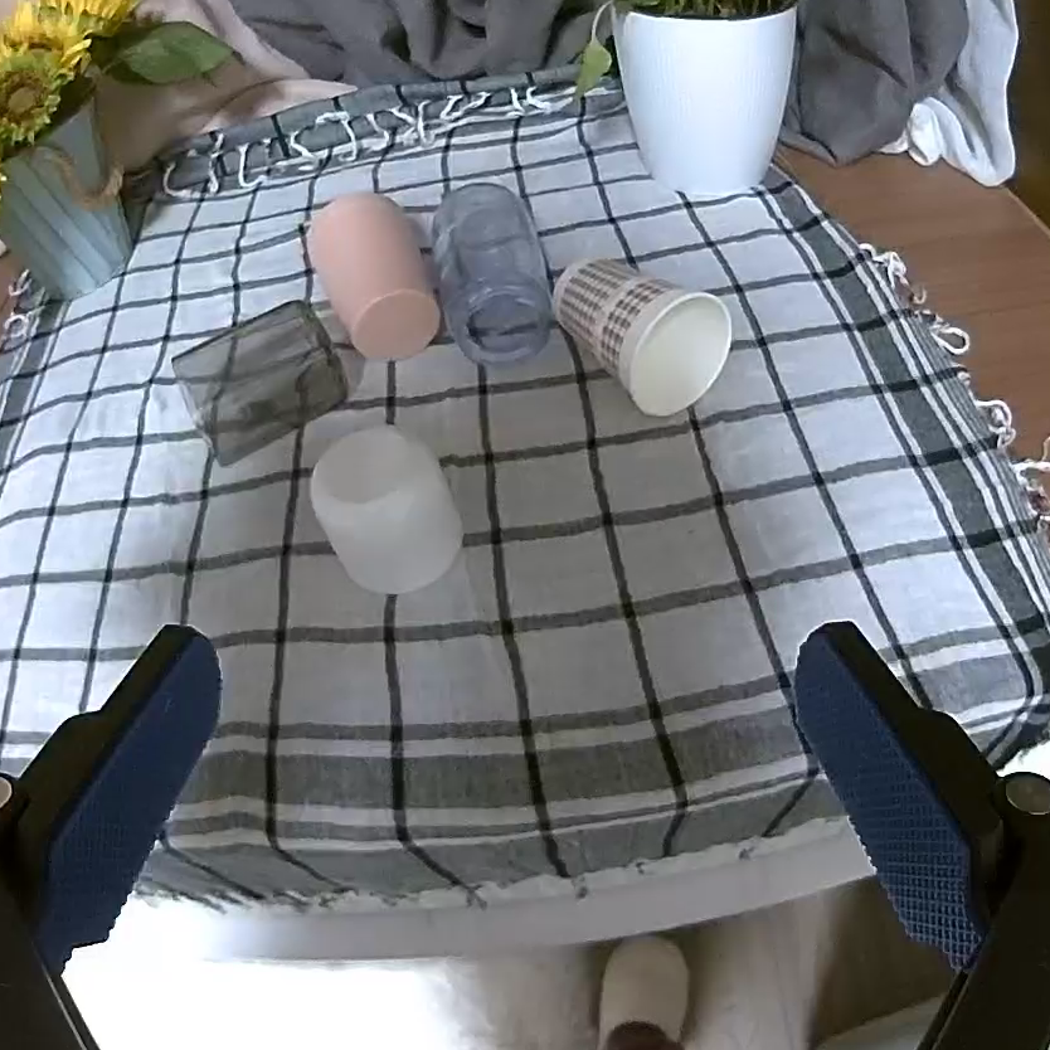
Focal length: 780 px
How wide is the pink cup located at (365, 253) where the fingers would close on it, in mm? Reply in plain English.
A gripper closing on the pink cup located at (365, 253) needs an opening of about 66 mm.

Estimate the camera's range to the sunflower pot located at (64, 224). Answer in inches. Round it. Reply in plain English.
Measured from the camera, the sunflower pot located at (64, 224) is 22 in away.

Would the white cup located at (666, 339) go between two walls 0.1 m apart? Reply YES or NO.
YES

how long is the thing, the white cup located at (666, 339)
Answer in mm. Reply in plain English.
The actual length of the white cup located at (666, 339) is close to 101 mm.

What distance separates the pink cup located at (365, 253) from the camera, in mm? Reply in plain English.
The z-distance from the camera to the pink cup located at (365, 253) is 475 mm.

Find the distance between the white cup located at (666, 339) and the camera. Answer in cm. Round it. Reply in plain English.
Seen from the camera, the white cup located at (666, 339) lies at a depth of 40 cm.

